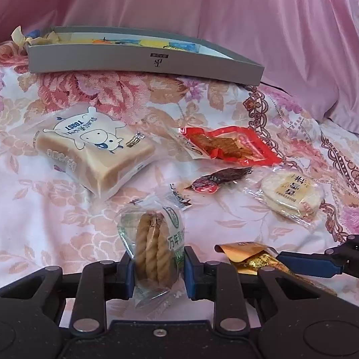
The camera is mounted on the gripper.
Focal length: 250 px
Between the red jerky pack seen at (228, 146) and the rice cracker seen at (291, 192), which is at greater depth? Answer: The red jerky pack.
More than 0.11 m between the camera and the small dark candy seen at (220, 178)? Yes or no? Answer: Yes.
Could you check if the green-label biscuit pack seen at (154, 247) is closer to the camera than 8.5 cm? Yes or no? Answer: No.
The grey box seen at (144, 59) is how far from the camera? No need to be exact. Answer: 29 cm.
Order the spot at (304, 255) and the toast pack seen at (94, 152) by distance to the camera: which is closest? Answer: The spot at (304, 255).
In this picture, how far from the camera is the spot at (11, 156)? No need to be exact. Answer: 21 cm.
